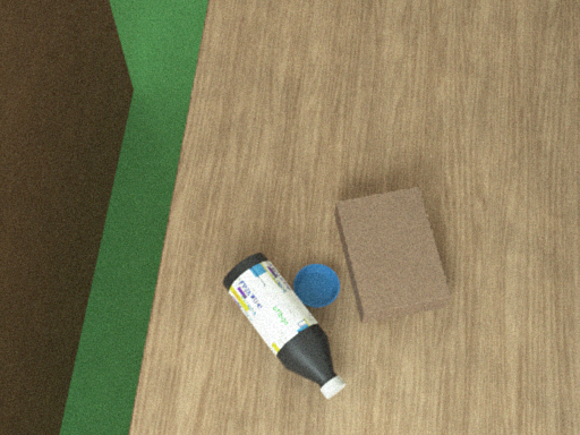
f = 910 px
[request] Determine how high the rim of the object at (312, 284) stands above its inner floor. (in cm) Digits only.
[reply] 0.9
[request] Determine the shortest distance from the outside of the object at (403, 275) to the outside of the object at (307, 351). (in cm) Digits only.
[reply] 5.4
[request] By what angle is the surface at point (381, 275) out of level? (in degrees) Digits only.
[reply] 0
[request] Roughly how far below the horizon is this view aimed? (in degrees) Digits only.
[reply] 66
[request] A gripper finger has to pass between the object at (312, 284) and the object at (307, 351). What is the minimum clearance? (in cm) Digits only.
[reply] 1.1
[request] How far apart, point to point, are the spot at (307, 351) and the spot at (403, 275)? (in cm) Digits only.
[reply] 16.9
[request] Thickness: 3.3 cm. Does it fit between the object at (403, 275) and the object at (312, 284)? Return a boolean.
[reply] false
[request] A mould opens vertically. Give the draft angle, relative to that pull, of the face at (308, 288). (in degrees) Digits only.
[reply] 90
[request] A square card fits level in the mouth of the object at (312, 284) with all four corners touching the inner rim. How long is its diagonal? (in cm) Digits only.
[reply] 5.8
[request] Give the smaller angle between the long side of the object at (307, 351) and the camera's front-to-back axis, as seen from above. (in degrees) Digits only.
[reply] 37
